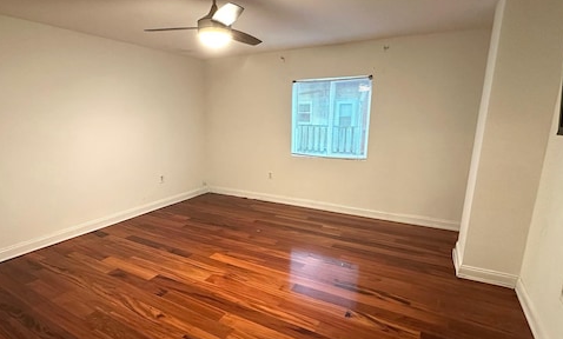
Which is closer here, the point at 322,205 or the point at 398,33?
the point at 398,33

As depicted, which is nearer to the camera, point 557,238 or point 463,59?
point 557,238

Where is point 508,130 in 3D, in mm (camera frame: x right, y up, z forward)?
(1706, 305, 2422)

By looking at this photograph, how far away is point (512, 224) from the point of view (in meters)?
2.53

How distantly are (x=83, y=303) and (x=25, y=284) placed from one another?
2.20 feet

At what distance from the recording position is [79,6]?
7.85 feet

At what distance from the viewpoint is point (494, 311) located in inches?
90.9

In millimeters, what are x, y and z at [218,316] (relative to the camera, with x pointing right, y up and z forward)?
(-454, -1025, 2082)

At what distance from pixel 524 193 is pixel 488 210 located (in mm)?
266

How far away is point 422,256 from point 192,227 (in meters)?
2.57

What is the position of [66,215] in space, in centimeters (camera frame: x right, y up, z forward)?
(-245, -53, 319)

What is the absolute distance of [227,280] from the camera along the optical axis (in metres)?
2.53

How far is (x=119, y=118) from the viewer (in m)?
3.66

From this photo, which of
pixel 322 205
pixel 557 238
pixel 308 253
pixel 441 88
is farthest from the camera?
pixel 322 205

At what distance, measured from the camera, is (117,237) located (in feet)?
10.8

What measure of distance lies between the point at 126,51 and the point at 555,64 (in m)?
4.21

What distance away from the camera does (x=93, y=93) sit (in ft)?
10.9

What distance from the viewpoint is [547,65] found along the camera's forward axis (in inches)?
88.6

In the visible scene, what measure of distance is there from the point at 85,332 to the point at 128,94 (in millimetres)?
2887

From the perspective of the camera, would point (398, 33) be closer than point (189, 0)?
No

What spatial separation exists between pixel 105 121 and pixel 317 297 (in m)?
3.13

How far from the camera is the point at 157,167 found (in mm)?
4308

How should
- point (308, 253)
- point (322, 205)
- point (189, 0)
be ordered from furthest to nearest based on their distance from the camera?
point (322, 205) > point (308, 253) > point (189, 0)
